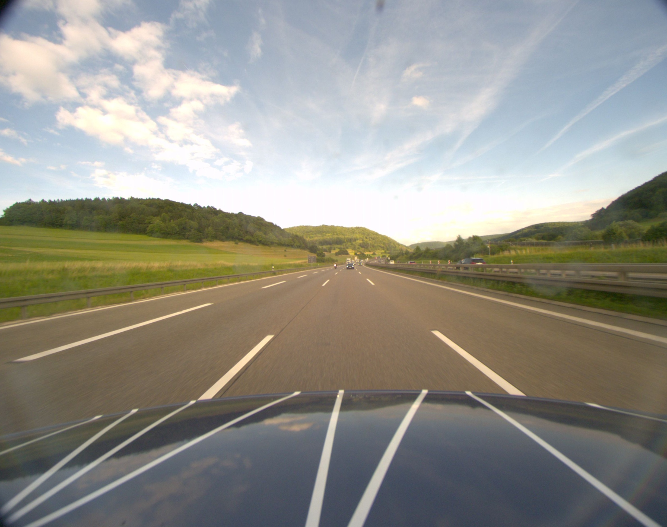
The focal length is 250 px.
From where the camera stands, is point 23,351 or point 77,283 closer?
point 23,351

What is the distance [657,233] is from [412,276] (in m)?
69.1

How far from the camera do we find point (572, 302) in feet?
24.3

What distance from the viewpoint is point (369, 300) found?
1054 centimetres

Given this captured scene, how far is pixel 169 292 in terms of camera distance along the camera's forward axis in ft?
53.4

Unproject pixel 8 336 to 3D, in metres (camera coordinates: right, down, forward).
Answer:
(-8.48, 1.91, 6.74)

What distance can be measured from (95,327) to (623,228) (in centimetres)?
8850

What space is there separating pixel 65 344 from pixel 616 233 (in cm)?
8755

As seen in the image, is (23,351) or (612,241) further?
(612,241)

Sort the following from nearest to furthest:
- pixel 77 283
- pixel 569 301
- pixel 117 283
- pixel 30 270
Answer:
1. pixel 569 301
2. pixel 77 283
3. pixel 117 283
4. pixel 30 270

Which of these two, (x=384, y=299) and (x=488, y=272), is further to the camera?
(x=488, y=272)

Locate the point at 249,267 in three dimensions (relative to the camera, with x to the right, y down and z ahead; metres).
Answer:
(-14.77, 0.71, 44.34)

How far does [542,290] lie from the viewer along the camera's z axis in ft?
30.4

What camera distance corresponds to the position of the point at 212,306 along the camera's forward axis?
10464mm

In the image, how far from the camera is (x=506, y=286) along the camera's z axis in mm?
10648

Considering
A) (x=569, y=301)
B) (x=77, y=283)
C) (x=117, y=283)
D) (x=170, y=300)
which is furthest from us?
(x=117, y=283)

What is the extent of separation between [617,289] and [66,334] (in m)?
14.4

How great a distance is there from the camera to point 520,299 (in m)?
9.04

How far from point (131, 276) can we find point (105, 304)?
9.33 meters

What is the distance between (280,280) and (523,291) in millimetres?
20191

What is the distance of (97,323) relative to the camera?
793 cm

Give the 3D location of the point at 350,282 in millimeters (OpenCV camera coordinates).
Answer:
(1356, 1552, 19618)

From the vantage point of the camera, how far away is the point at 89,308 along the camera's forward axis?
1043 centimetres
